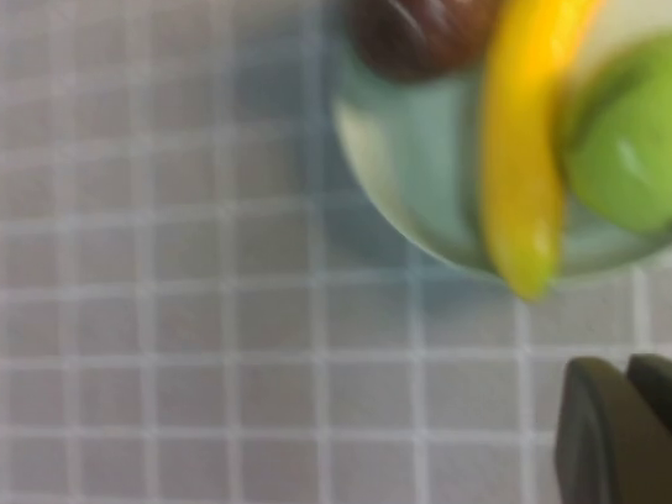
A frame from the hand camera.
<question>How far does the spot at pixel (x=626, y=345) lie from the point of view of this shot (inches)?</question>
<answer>around 12.7 inches</answer>
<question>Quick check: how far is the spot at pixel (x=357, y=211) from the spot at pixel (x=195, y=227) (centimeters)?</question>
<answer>around 8.8 centimeters</answer>
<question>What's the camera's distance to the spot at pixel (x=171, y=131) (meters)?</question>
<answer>around 0.401 meters</answer>
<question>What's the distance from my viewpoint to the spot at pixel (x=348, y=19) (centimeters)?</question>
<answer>around 31.8 centimeters</answer>
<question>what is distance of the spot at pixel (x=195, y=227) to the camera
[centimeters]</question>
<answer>around 39.1 centimeters</answer>
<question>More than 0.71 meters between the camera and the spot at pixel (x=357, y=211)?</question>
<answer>no</answer>
